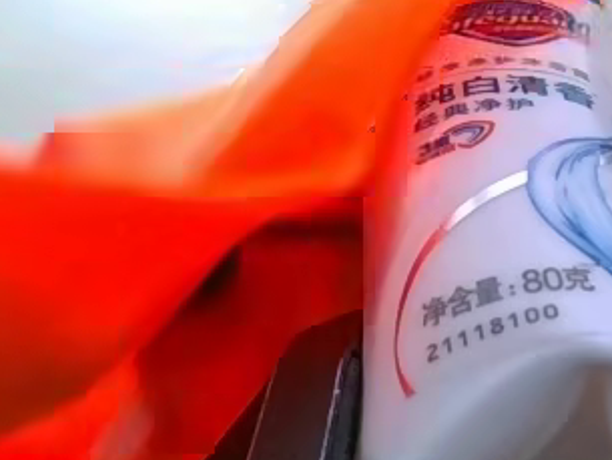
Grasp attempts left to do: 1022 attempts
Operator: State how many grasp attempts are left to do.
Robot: There are 1022 grasp attempts left to do.
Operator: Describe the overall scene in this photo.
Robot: A white container with printed Chinese text and a blue swirl stands on the right, very close to the camera. Blurry bright orange-red material fills much of the left and middle, with a dark gripper-like part at the bottom. The background at the upper left is pale and plain.
Operator: Please report the distance between the lens and the white tube at [532, 356]. Use centimetres.
Robot: About 5.7 centimetres
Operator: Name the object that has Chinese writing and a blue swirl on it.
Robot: A white tube of personal care product
Operator: Estimate the distance between the camera and point [261, 432]. Use centimetres.
Robot: About 6.7 centimetres
Operator: Estimate the distance between the camera and point [546, 123]. Use centimetres.
Robot: About 7.9 centimetres
Operator: How far does the camera sit from point [406, 266]? Use centimetres.
Robot: About 7.2 centimetres
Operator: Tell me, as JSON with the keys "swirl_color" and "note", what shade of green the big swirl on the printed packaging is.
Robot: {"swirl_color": "blue", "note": "The big swirl is blue, not green."}
